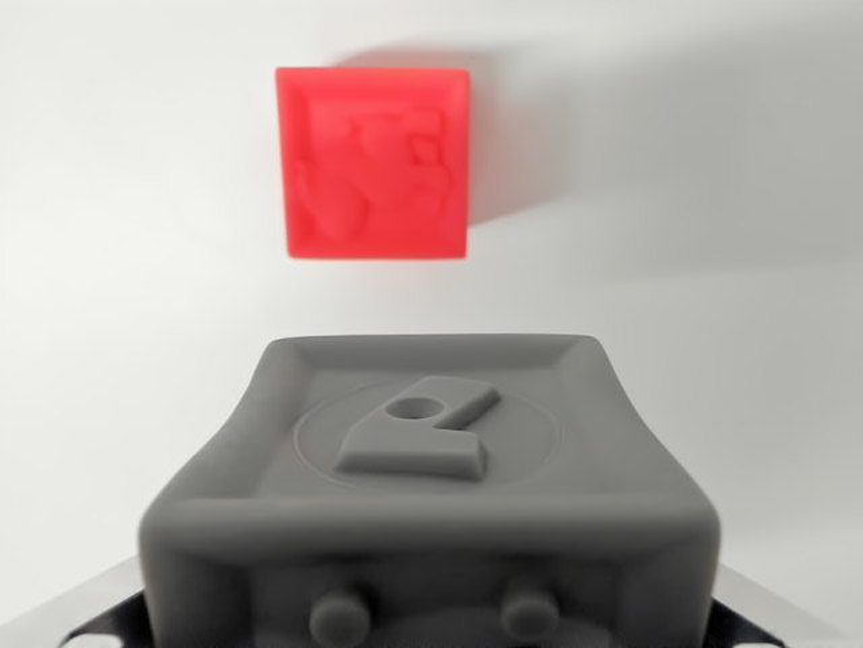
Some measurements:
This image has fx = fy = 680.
the red cube width (real) ... 5.3 centimetres
